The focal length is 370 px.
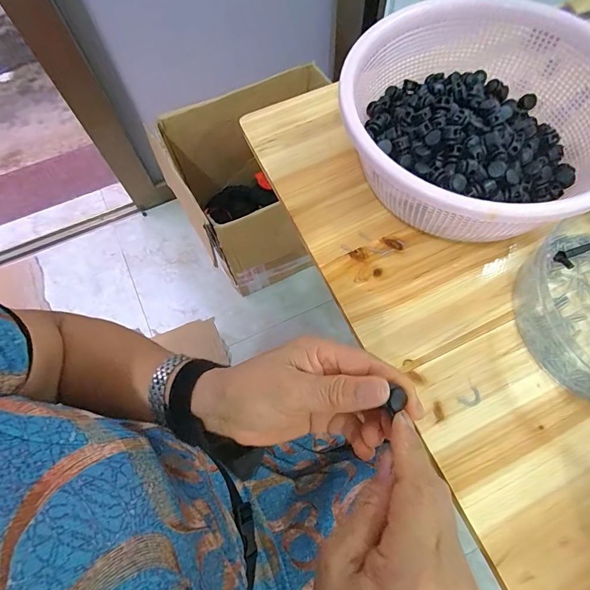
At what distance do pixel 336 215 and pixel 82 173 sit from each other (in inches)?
56.77

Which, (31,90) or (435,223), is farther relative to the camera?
(31,90)

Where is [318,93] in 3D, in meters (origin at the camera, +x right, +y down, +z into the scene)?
(0.033, -0.267, 0.514)

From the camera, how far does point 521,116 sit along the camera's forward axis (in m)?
0.427

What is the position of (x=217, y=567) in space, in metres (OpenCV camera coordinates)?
(-0.066, 0.232, 0.295)

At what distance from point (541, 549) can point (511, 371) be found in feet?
0.479

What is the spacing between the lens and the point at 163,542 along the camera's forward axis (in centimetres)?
22.5

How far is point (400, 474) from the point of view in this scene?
0.574 feet

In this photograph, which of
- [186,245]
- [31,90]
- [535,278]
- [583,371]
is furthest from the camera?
[31,90]

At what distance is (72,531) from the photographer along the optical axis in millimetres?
180

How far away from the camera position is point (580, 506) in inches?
11.09

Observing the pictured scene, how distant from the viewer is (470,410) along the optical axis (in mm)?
320

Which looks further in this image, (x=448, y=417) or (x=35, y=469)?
(x=448, y=417)

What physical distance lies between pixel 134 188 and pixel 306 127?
109.1 cm

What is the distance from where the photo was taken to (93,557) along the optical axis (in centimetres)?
18.2

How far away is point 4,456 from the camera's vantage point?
178 millimetres

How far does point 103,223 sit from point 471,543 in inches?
62.40

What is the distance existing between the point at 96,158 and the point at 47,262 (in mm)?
468

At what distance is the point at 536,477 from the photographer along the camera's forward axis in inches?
11.50

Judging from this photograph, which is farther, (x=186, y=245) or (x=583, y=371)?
(x=186, y=245)

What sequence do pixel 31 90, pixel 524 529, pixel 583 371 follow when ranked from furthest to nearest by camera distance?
pixel 31 90
pixel 583 371
pixel 524 529

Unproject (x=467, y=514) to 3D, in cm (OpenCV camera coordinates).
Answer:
(14.2, 18.1, 28.2)

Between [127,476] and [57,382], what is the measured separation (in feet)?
0.392
